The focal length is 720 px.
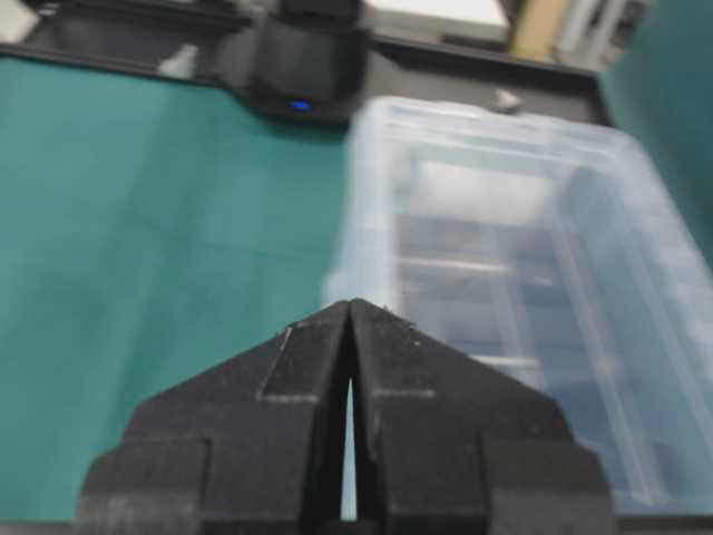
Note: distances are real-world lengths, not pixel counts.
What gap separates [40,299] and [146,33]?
0.32 metres

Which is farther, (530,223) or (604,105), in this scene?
(604,105)

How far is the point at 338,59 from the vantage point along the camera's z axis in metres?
0.58

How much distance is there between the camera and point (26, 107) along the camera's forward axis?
567 millimetres

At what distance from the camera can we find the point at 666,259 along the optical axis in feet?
1.37

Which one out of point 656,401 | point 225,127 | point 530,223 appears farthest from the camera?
point 225,127

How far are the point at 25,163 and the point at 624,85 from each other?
529 mm

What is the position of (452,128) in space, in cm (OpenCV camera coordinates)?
(6.0, -8.9, 43.2)

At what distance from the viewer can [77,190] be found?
1.679ft

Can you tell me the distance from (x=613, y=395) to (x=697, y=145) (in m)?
0.31

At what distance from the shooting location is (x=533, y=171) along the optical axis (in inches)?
18.14

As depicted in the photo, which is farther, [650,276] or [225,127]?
[225,127]

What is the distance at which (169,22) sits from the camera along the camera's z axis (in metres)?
0.67

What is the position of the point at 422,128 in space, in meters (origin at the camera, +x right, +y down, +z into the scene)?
(0.042, -0.088, 0.429)

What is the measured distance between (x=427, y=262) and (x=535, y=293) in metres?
0.07

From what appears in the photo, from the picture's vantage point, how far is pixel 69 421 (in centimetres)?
38.6

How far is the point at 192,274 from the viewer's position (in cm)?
47.4

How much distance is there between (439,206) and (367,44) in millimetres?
197

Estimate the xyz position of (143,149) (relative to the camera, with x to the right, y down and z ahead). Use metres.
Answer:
(-0.160, -0.098, 0.555)

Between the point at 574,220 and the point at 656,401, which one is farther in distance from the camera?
the point at 574,220

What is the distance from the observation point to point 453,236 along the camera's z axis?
456 millimetres

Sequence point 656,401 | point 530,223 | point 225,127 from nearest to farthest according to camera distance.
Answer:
point 656,401 < point 530,223 < point 225,127

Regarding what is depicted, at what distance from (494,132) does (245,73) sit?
0.27 metres
